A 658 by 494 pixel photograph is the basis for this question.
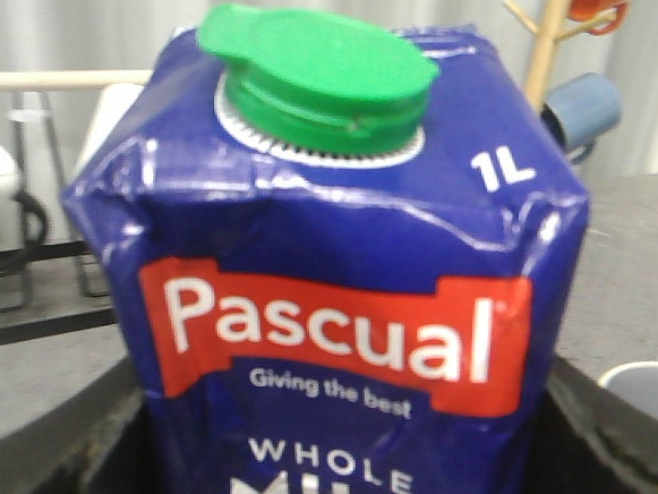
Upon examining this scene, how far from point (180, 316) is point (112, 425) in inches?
0.69

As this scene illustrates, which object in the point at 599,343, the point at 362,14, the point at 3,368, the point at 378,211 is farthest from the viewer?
the point at 362,14

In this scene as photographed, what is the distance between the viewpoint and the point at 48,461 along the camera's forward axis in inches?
2.57

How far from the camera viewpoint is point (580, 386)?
81 mm

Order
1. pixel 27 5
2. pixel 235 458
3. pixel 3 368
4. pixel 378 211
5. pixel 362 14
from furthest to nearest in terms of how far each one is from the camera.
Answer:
pixel 362 14
pixel 27 5
pixel 3 368
pixel 235 458
pixel 378 211

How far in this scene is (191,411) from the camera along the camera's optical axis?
0.08 meters

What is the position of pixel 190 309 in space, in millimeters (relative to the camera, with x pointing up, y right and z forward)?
(-8, -18, 72)

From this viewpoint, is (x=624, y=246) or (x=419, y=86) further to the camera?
(x=624, y=246)

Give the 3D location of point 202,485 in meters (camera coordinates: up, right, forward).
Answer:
(-0.036, -0.019, 0.086)

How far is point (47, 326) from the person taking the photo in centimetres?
40.8

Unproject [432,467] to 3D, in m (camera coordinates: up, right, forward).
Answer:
(-0.031, 0.014, 0.079)

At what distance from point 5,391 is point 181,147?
14.12 inches

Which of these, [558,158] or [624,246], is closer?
[558,158]

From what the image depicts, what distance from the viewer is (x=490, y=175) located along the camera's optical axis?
6.8 cm

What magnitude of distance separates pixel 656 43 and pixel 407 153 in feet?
2.87

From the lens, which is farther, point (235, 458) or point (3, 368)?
point (3, 368)

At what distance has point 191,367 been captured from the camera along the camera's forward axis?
0.08 m

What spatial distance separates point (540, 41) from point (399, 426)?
520 millimetres

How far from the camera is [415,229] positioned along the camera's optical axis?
63mm

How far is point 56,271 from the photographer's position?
19.22 inches

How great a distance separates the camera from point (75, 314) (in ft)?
1.35

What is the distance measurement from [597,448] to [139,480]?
63 millimetres
